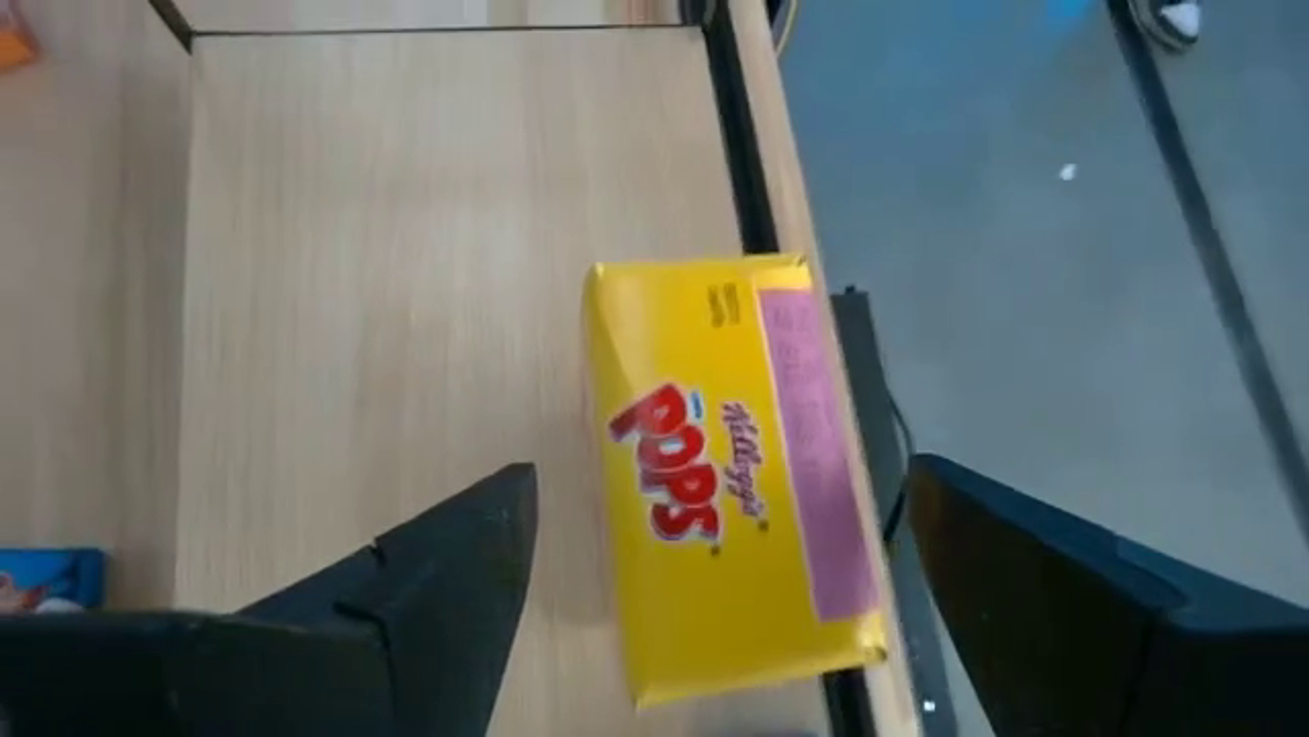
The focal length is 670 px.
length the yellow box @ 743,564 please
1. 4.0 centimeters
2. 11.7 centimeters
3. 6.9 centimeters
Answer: 3
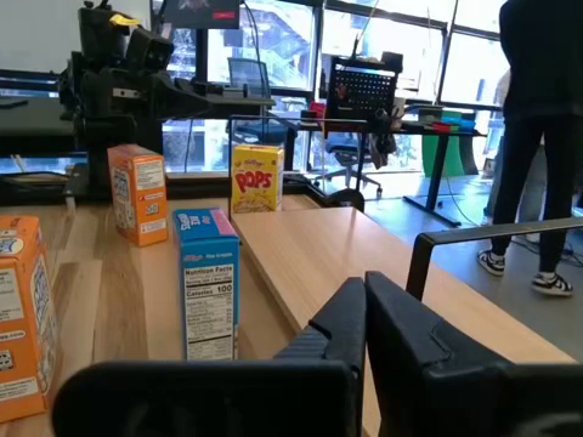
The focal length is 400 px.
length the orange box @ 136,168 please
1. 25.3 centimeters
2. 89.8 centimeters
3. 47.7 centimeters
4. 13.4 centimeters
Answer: 4
